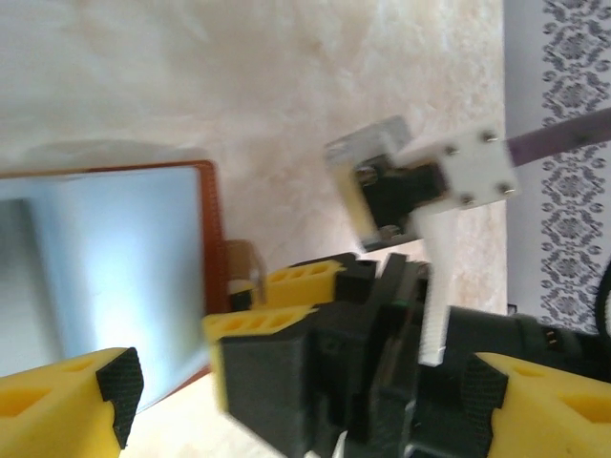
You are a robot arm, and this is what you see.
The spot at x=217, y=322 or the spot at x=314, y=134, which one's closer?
the spot at x=217, y=322
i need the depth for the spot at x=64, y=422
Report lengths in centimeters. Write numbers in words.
seven centimetres
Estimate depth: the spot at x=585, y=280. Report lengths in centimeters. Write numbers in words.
fifty-two centimetres
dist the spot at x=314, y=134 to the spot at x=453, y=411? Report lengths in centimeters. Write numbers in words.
seventeen centimetres
